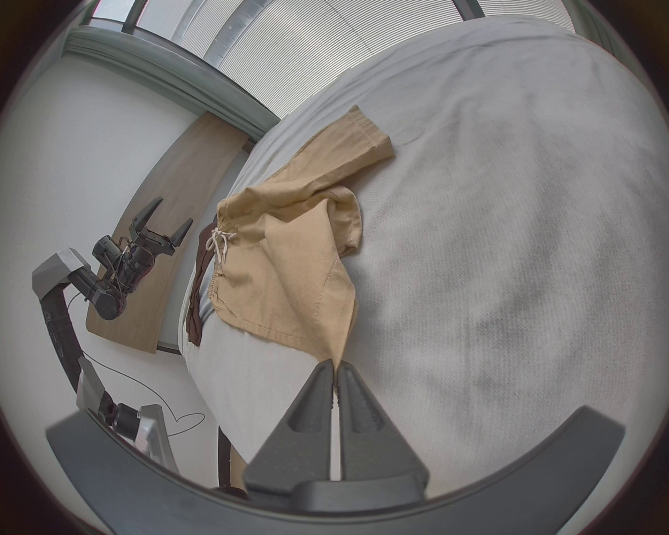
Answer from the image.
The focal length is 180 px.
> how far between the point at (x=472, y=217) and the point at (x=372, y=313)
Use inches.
About 4.3 inches.
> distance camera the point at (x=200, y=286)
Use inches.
About 17.0 inches.
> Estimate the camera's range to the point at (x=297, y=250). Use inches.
About 6.1 inches.
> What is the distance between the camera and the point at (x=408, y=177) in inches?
About 6.5 inches.
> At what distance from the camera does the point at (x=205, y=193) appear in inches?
About 34.5 inches.
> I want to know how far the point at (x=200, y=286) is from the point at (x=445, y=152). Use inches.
About 23.0 inches.
